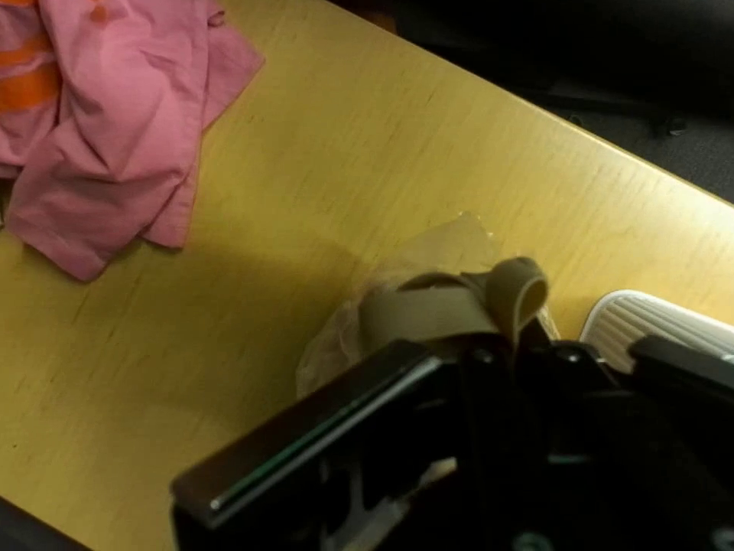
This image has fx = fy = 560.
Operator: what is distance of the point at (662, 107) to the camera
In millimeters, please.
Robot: Roughly 1067 millimeters from the viewpoint.
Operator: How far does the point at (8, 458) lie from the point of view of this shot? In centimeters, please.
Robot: Somewhere near 46.5 centimeters.
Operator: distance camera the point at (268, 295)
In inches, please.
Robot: I'd estimate 16.7 inches.
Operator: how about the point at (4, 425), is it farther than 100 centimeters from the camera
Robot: No.
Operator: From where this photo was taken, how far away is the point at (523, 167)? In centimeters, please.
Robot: Its depth is about 39.2 centimeters.
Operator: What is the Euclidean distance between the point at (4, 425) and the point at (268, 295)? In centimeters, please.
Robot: It comes to 24.2 centimeters.
